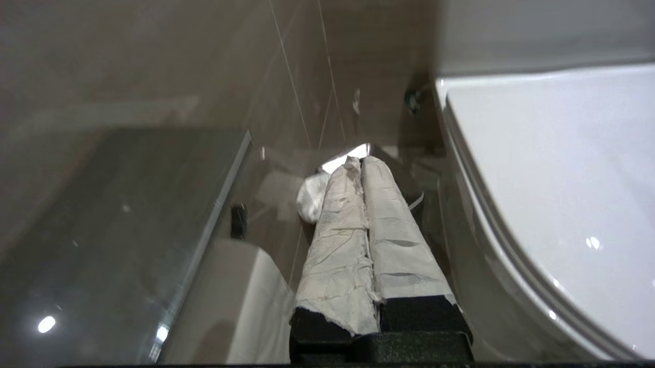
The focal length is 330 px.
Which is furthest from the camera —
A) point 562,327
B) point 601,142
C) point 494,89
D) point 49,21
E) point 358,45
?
point 358,45

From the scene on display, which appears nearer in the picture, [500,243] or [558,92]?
[500,243]

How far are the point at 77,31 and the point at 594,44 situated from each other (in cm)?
75.2

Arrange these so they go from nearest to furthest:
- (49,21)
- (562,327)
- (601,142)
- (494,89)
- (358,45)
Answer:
(49,21)
(562,327)
(601,142)
(494,89)
(358,45)

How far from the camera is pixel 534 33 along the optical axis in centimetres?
58.1

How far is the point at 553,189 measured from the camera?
1.426 feet

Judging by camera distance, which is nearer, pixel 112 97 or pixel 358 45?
pixel 112 97

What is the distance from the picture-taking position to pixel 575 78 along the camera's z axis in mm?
585

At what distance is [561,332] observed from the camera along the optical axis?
364 mm

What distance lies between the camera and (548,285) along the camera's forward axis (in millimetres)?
365

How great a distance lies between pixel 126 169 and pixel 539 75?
2.271ft

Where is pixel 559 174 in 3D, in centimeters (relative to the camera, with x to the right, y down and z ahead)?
(31.4, -1.9, 44.9)

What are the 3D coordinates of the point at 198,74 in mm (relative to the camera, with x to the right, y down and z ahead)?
(-131, -114, 330)

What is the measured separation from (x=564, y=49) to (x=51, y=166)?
753 mm

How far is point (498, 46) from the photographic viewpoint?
0.608 metres

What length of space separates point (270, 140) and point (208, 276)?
0.305 metres

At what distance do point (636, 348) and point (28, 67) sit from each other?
1.722 ft

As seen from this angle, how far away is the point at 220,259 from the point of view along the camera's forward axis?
0.253 metres

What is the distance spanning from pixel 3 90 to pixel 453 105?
0.580 m

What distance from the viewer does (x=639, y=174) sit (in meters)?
0.431

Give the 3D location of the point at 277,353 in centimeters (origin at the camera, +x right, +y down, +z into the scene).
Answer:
(-4.7, 15.2, 30.2)

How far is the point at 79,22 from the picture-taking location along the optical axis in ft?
0.676

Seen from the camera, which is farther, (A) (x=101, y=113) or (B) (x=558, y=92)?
(B) (x=558, y=92)
